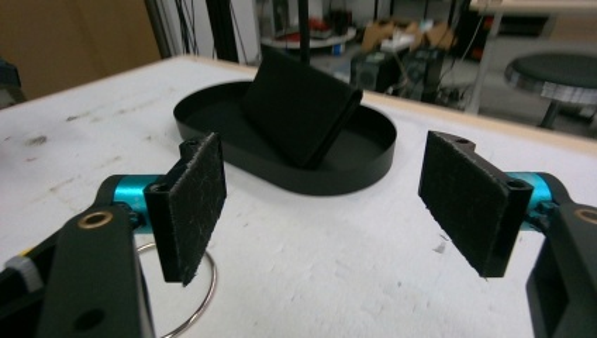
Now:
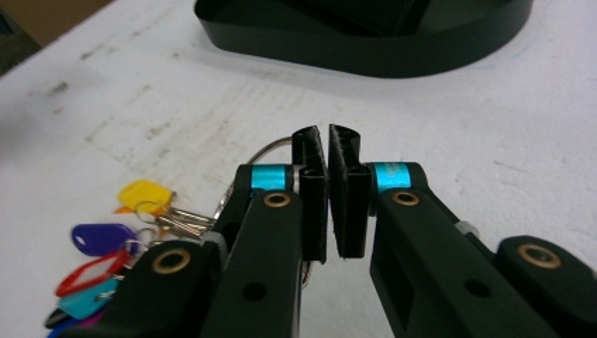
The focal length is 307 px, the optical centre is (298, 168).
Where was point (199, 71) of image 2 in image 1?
[163, 155]
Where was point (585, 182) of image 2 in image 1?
[379, 281]
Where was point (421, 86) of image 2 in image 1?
[311, 203]
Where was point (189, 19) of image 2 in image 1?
[168, 111]
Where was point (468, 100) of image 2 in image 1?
[335, 218]
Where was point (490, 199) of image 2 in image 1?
[325, 284]
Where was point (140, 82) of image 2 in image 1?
[112, 152]
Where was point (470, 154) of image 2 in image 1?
[324, 253]
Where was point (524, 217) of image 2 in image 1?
[340, 298]
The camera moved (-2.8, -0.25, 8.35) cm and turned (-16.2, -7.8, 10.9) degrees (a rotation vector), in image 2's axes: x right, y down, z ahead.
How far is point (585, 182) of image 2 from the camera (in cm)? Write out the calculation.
Same point in image 1: (379, 281)
Lens distortion: small
Without the rotation = (379, 281) rotated by (16.2, 7.8, -10.9) degrees = (432, 172)
Shift in x = 432 - 585 = -153 px
Pixels from centre = 432 - 298 = 134 px
Depth = (focal length * move right - pixels from centre * move ahead) / shift = (307 * (-2.8) - 134 * 8.35) / (-153) = (-859.6 - 1118.9) / (-153) = -1978.5 / (-153) = 12.9 cm
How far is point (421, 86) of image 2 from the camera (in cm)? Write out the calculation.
Same point in image 1: (311, 203)
Lens distortion: small
Without the rotation = (311, 203) rotated by (16.2, 7.8, -10.9) degrees = (352, 109)
Shift in x = 352 - 421 = -69 px
Pixels from centre = 352 - 298 = 54 px
Depth = (focal length * move right - pixels from centre * move ahead) / shift = (307 * (-2.8) - 54 * 8.35) / (-69) = (-859.6 - 450.9) / (-69) = -1310.5 / (-69) = 19.0 cm
